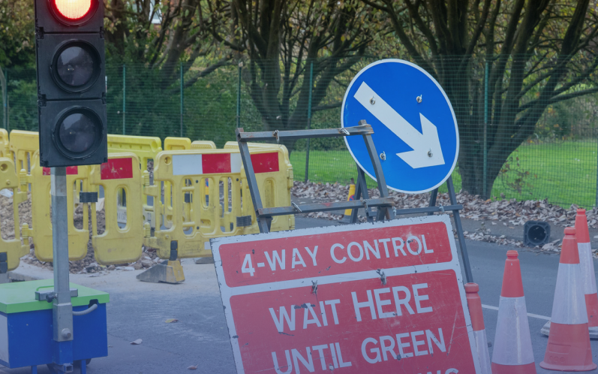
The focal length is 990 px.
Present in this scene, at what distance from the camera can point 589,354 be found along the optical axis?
22.2 feet

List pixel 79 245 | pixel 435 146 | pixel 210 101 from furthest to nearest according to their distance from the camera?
pixel 210 101, pixel 79 245, pixel 435 146

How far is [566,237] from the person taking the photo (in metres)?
6.53

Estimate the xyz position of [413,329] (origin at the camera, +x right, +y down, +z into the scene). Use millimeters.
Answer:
(558, 696, 4808)

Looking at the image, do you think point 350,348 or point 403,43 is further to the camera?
point 403,43

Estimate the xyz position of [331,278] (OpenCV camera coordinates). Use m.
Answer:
(0.15, 0.44, 4.73)

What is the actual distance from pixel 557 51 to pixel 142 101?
38.1 feet

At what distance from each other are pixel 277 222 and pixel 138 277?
229 cm

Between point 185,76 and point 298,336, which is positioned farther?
point 185,76

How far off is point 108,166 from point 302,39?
15004 millimetres

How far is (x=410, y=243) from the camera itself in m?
4.96

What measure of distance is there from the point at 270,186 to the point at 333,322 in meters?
7.41

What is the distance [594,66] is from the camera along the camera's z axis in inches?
651

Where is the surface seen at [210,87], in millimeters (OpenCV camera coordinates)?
(-2185, -2458, 24643)

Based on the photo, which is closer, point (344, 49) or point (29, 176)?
point (29, 176)

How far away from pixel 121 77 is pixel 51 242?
16229 mm

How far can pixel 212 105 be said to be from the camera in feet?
78.9

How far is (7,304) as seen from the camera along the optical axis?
667 cm

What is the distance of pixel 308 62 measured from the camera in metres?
22.2

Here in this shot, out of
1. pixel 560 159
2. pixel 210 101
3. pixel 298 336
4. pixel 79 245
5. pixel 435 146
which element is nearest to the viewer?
pixel 298 336

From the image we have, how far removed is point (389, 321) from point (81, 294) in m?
2.96

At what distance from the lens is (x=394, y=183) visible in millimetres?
6307

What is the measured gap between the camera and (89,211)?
1258 cm
